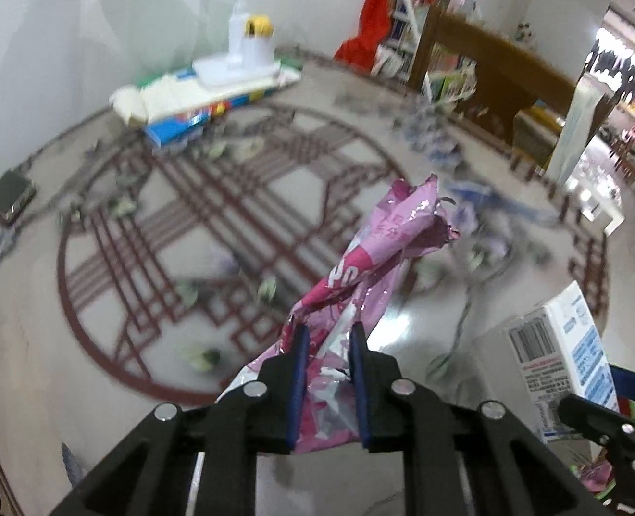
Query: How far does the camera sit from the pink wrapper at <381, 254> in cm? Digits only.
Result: 12.2
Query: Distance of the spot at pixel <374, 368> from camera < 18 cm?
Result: yes
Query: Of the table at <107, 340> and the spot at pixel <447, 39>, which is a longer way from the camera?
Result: spot at pixel <447, 39>
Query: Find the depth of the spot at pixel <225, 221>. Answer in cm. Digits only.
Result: 28.4
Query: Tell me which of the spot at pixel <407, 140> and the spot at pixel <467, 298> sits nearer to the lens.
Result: spot at pixel <467, 298>
